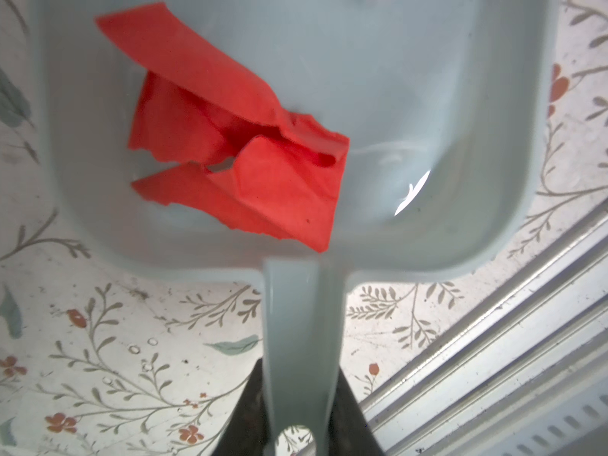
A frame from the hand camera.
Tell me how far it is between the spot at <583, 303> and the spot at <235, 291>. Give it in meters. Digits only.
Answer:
0.174
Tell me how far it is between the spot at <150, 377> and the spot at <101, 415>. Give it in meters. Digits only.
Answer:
0.047
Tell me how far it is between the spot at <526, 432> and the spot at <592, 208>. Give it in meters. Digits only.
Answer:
0.140
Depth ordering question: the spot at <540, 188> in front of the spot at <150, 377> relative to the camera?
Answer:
Yes
